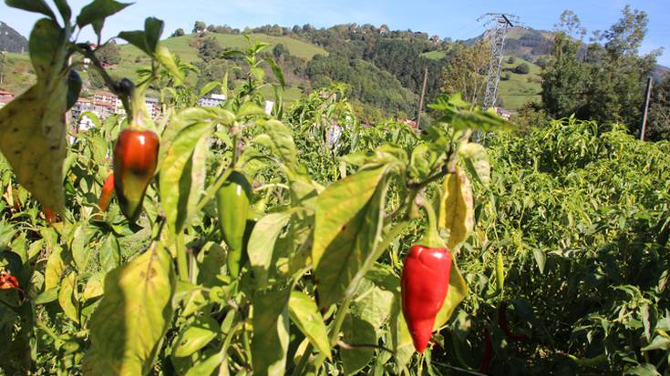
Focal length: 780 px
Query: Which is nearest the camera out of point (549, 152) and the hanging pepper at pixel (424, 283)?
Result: the hanging pepper at pixel (424, 283)
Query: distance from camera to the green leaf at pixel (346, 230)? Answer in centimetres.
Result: 60.3 centimetres
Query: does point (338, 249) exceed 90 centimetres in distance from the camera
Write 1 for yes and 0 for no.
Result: 0
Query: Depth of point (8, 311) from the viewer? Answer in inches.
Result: 24.9 inches
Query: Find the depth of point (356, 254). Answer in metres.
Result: 0.602 metres
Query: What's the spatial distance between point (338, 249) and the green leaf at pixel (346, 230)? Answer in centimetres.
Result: 1.6 centimetres
